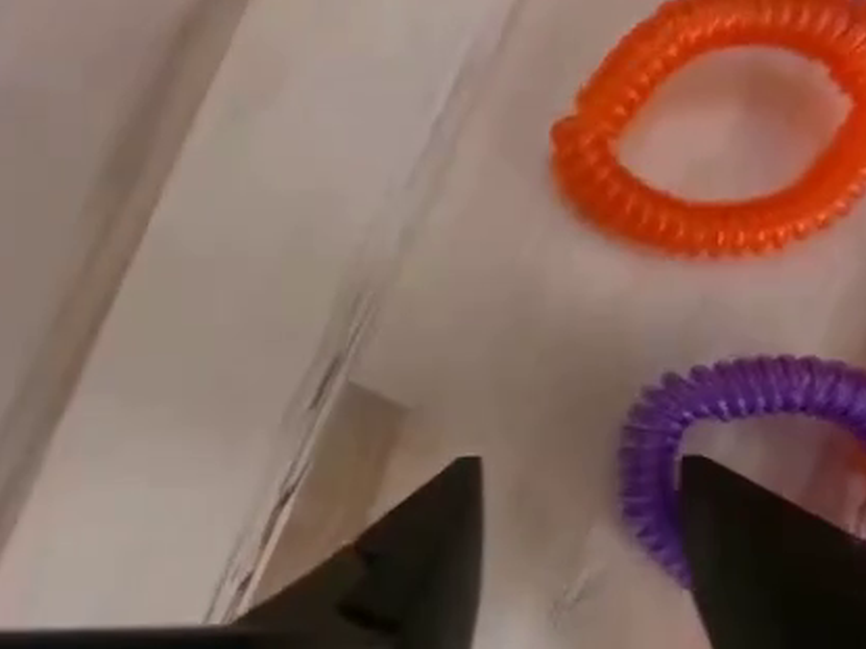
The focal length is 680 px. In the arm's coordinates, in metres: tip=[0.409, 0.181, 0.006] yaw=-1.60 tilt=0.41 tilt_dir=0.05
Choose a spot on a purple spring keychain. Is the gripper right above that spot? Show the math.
Purple spring keychain: pixel (735, 389)
Where the gripper would land: (589, 473)
Offset right in the picture: about 0.023 m
Offset up in the picture: about 0.015 m
Picture right, in the arm's axes = (cos(yaw), sin(yaw)) = (cos(-1.60), sin(-1.60)) = (-0.029, -1.000)
Picture up, in the arm's axes = (-sin(yaw), cos(yaw)) = (1.000, -0.029)
Move = offset right * picture right + offset up * picture up = 0.023 * (-0.029, -1.000) + 0.015 * (1.000, -0.029) = (0.014, -0.023) m
Target = tip + move = (0.409, 0.181) + (0.014, -0.023) = (0.423, 0.158) m
Length of the move = sqrt(0.014^2 + (-0.023)^2) = 0.027 m
Lined up (within 0.02 m)? 0.027 >= 0.02, so no
